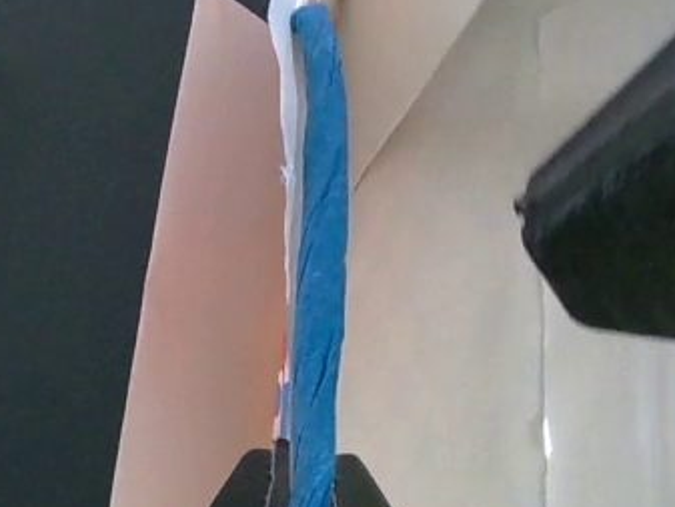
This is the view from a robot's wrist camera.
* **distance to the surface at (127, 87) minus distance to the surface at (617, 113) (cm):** 42.0
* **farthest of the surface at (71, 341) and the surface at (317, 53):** surface at (71, 341)
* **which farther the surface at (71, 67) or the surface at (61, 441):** surface at (71, 67)
